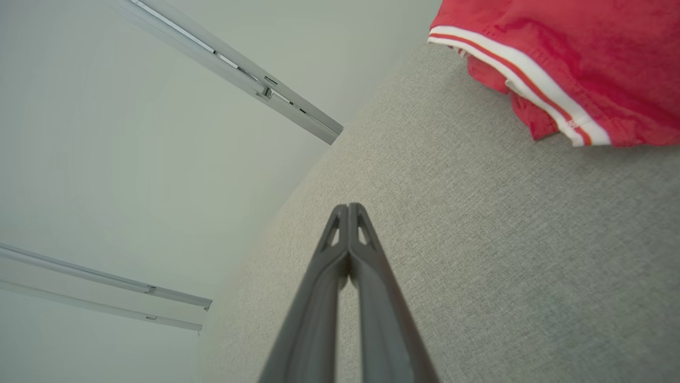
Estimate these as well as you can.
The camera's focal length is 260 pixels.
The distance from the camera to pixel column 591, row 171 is 0.146m.
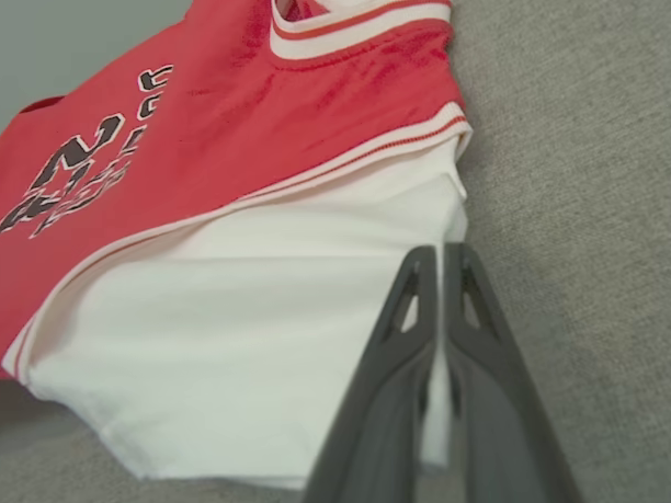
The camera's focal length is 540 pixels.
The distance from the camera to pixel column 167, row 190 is 0.226m.
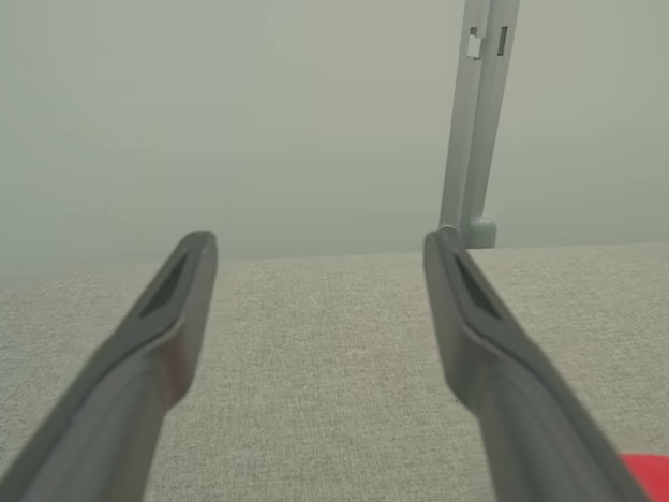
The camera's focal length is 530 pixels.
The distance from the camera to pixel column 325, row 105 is 0.634m.
